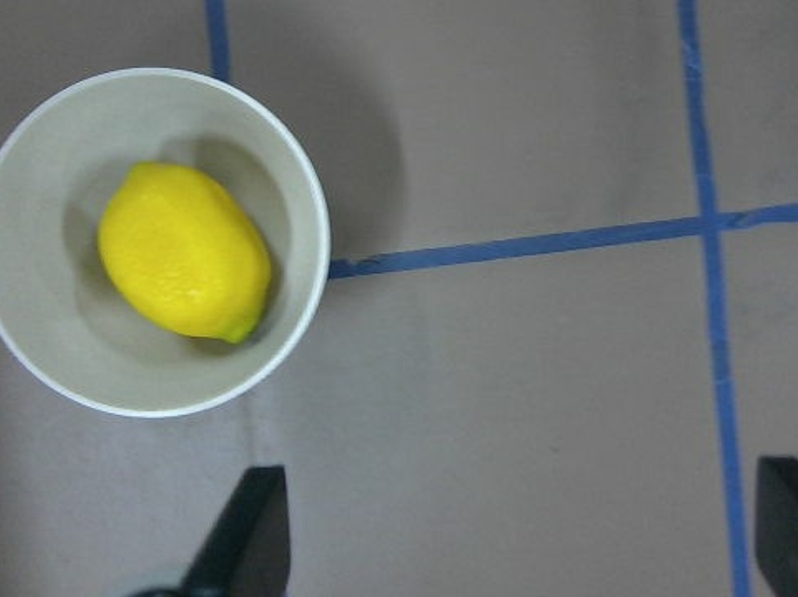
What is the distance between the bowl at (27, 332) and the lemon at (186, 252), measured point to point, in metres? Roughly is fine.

It comes to 0.08 metres.

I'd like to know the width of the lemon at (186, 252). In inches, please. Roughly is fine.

Maybe 3 inches.

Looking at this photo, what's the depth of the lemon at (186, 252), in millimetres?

Estimated at 340 millimetres.

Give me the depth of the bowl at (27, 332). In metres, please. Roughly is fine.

About 0.34 metres from the camera.

